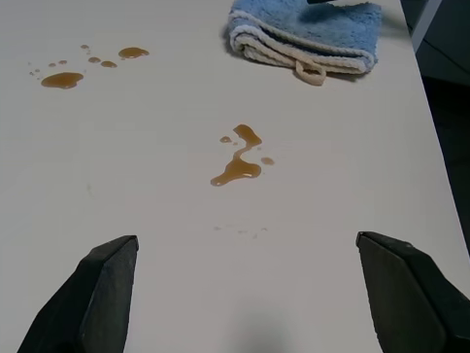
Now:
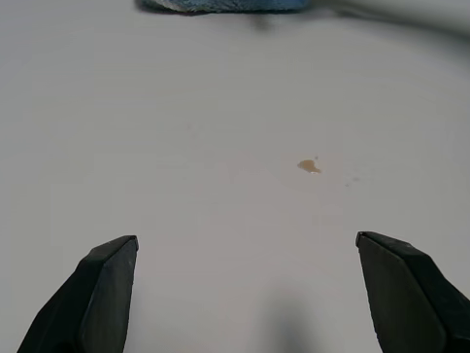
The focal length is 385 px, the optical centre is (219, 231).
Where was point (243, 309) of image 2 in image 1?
[156, 336]
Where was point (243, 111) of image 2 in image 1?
[149, 137]
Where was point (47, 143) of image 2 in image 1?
out of view
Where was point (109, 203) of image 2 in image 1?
[9, 242]
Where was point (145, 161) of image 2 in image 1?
[48, 195]
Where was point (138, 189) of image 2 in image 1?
[41, 224]
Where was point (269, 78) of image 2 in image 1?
[174, 103]
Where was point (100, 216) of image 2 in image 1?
[0, 256]
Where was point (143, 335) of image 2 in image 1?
out of view
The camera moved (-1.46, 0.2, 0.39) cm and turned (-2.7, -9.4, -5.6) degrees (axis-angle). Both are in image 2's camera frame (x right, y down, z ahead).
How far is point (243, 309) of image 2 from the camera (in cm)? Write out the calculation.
Match in image 1: (156, 336)
Lens distortion: small
Corrected for the turn = (156, 336) rotated by (2.7, 9.4, 5.6) degrees = (211, 312)
Disparity in x = 211 − 243 = -32 px
Pixels from centre = 211 − 219 = -8 px
Depth = (focal length × move right − pixels from centre × move ahead) / disparity = (385 × (-1.46) − (-8) × 0.39) / (-32) = (-562.1 − (-3.12)) / (-32) = -558.98 / (-32) = 17.5 cm
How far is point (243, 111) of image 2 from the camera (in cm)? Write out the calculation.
Match in image 1: (149, 137)
Lens distortion: small
Corrected for the turn = (149, 137) rotated by (2.7, 9.4, 5.6) degrees = (223, 116)
Disparity in x = 223 − 243 = -20 px
Pixels from centre = 223 − 219 = 4 px
Depth = (focal length × move right − pixels from centre × move ahead) / disparity = (385 × (-1.46) − 4 × 0.39) / (-20) = (-562.1 − 1.56) / (-20) = -563.66 / (-20) = 28.2 cm
